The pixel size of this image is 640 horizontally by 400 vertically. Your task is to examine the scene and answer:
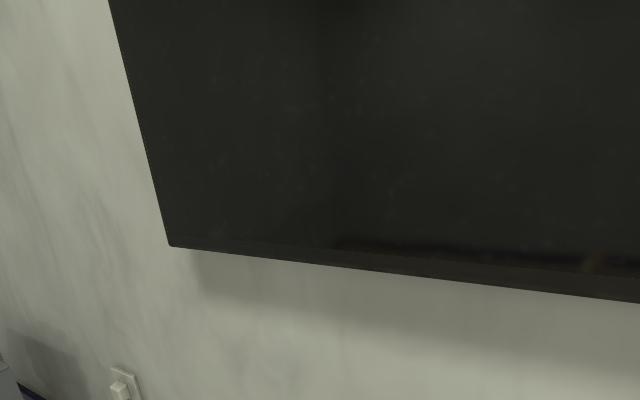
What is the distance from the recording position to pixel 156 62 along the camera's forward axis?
13.10 inches

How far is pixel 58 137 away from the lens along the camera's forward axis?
58.3cm

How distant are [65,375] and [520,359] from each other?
1.151 meters

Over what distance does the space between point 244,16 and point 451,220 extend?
0.798ft

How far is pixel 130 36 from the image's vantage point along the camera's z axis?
339mm

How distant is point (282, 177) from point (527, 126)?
0.198 meters

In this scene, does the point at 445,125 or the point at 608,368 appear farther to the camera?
the point at 608,368

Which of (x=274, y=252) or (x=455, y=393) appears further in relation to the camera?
(x=455, y=393)

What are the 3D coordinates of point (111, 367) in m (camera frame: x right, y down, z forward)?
(-0.487, 0.391, 0.741)

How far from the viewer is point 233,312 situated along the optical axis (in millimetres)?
503

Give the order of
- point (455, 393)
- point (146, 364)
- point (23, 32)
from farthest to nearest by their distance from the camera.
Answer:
point (146, 364) → point (23, 32) → point (455, 393)

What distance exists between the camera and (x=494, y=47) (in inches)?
8.02

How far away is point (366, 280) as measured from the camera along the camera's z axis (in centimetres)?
37.8

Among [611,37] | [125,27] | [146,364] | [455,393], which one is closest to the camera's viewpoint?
[611,37]

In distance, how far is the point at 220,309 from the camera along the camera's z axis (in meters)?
0.515

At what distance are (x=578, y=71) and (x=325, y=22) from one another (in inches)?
6.75

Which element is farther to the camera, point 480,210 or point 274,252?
point 274,252

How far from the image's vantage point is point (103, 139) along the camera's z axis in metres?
0.526

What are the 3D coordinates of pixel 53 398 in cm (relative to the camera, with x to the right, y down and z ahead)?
(-84.9, 63.3, 101.1)

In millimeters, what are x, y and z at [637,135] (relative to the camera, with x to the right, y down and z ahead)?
(186, -38, 186)

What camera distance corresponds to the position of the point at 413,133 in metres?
0.240

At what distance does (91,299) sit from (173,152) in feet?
1.832

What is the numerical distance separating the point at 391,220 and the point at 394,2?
162mm
